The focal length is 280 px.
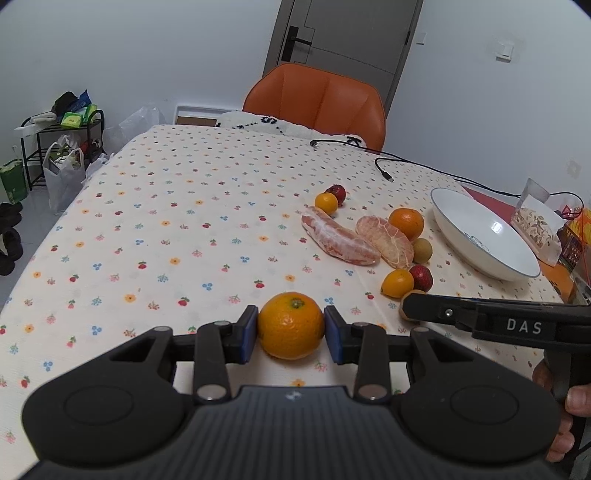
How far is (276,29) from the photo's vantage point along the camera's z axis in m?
1.230

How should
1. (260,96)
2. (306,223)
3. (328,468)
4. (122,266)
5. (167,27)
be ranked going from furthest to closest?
(167,27) → (260,96) → (306,223) → (122,266) → (328,468)

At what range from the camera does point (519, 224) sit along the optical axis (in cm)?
48.5

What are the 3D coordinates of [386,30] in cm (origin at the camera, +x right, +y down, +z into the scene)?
(60.7, -140.2, 129.4)

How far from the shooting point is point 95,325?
0.437 feet

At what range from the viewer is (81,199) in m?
0.220

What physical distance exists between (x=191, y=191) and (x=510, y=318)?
29.5 cm

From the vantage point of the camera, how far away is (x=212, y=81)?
138.6cm

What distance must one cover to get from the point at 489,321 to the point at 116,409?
0.160m

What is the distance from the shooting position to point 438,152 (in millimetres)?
1244

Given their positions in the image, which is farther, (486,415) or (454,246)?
(454,246)

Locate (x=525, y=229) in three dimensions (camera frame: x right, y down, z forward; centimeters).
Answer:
(52.9, -4.0, 45.8)

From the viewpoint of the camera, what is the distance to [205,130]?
453 millimetres

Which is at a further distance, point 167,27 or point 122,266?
point 167,27

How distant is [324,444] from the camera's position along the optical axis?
0.043 m

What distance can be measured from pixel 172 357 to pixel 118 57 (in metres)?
1.867

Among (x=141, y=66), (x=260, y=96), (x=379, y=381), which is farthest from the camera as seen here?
(x=141, y=66)

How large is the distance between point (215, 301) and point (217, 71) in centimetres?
164.3

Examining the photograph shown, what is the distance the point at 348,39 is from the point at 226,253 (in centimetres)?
174.6

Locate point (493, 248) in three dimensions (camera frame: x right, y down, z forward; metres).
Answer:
(0.315, 0.003, 0.349)

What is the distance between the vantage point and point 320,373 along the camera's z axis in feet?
0.498

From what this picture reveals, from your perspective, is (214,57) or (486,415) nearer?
(486,415)

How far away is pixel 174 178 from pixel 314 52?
5.110 ft
